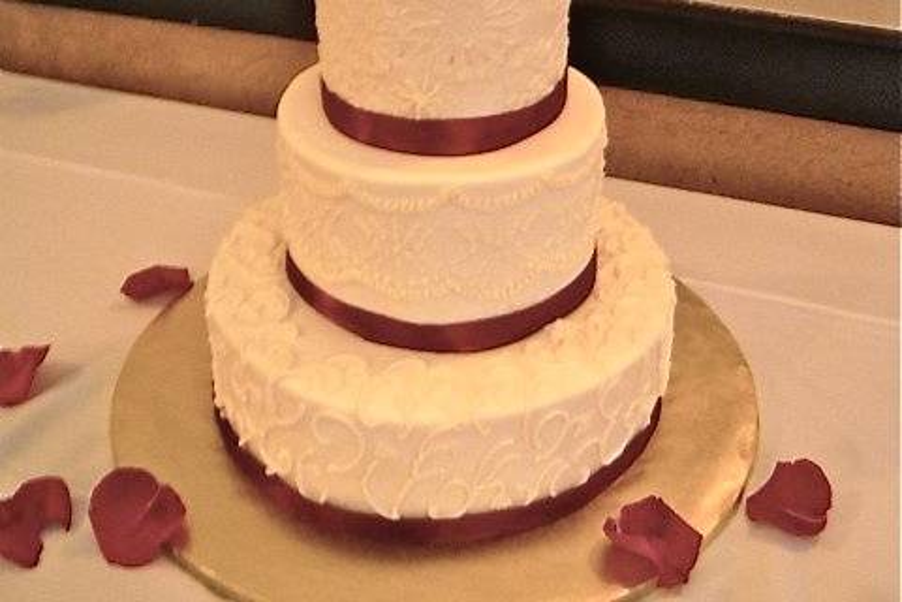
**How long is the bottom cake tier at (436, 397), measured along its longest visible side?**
around 29cm

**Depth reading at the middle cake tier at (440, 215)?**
around 130cm

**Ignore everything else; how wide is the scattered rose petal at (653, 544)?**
around 6cm

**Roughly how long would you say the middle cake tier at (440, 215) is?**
around 20cm

